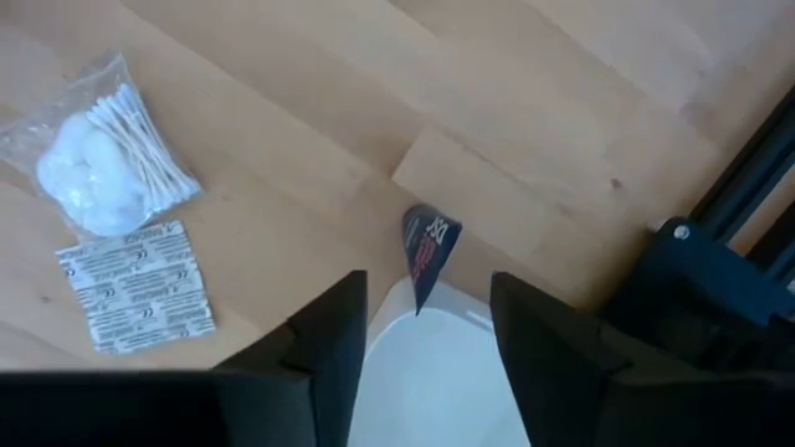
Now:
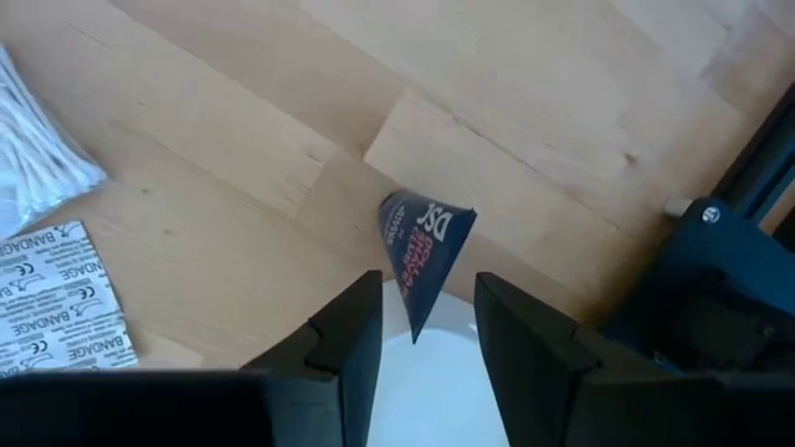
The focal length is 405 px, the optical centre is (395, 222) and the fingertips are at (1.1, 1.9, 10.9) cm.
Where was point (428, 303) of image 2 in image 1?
[428, 289]
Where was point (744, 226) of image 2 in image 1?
[713, 243]
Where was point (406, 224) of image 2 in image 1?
[419, 231]
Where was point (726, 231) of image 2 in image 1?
[695, 246]
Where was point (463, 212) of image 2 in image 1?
[455, 224]
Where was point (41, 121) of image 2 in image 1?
[161, 148]
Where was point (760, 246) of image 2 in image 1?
[727, 263]
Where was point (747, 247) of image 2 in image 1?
[715, 262]
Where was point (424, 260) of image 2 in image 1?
[428, 258]
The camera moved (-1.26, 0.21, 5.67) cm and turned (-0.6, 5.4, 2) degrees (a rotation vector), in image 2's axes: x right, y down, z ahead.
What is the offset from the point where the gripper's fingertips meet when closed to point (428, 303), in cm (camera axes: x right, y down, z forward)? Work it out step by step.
Match in image 1: (428, 289)
Lens distortion: small
With the camera's turn undone = (428, 289) rotated by (0.6, -5.4, -2) degrees = (392, 284)
Shift in x = 392 − 428 = -36 px
Pixels from centre = 392 − 395 = -3 px
Depth = (focal length × move right − pixels from centre × move ahead) / shift = (405 × (-1.26) − (-3) × 5.67) / (-36) = (-510.3 − (-17.01)) / (-36) = -493.29 / (-36) = 13.7 cm
Right of the camera = (x − centre x) × depth / focal length = (428 − 395) × 13.7 / 405 = 1.1 cm
Down from the camera = (y − centre y) × depth / focal length = (303 − 222) × 13.7 / 405 = 2.7 cm
Offset = (right, down, depth) − fingertips = (1.1, 2.7, 13.7) − (1.1, 1.9, 10.9) = (0.0, 0.8, 2.8) cm
Between the fingers? no
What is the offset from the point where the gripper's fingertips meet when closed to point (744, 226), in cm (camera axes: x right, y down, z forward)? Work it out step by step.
Match in image 1: (713, 243)
Lens distortion: small
With the camera's turn undone = (713, 243) rotated by (0.6, -5.4, -2) degrees = (656, 228)
Shift in x = 656 − 744 = -88 px
Pixels from centre = 656 − 395 = 261 px
Depth = (focal length × move right − pixels from centre × move ahead) / shift = (405 × (-1.26) − 261 × 5.67) / (-88) = (-510.3 − 1479.87) / (-88) = -1990.17 / (-88) = 22.6 cm
Right of the camera ≈ 19.7 cm
Down from the camera ≈ 0.3 cm
Offset = (right, down, depth) − fingertips = (19.7, 0.3, 22.6) − (1.1, 1.9, 10.9) = (18.6, -1.6, 11.7) cm
Between the fingers? no
